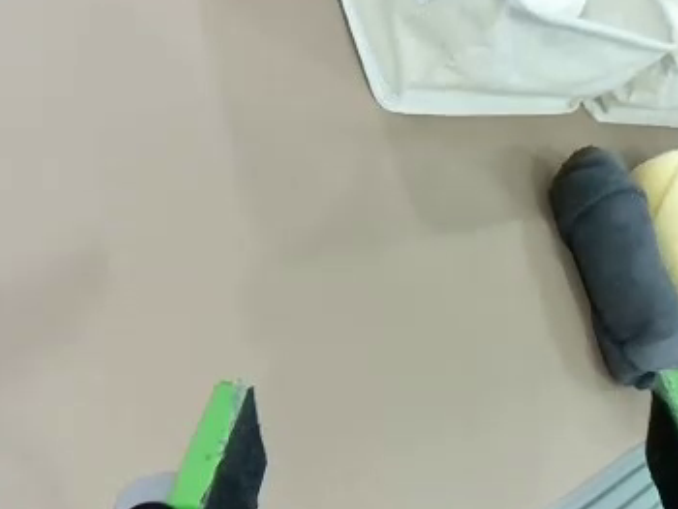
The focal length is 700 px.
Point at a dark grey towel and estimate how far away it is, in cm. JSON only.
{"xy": [597, 204], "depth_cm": 57.2}
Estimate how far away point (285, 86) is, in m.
0.451
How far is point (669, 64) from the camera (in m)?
0.671
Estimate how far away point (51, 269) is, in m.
0.303
